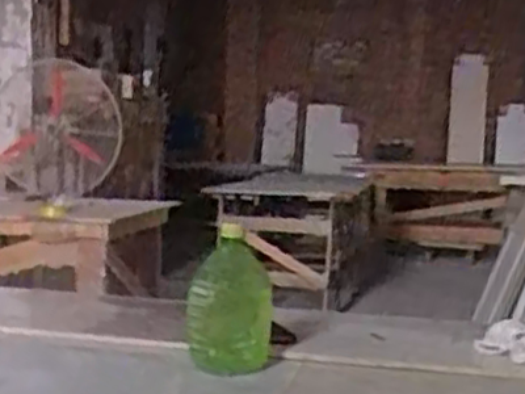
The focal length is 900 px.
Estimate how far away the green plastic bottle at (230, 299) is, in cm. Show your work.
Edge pixels: (230, 222), (229, 376)
True size: about 20.2 cm
Apparent size = sqrt((230 - 229)^2 + (376 - 222)^2) = 154 px
Distance from the camera = focal length * true size / apparent size = 900 * 20.2 / 154 = 118.1 cm
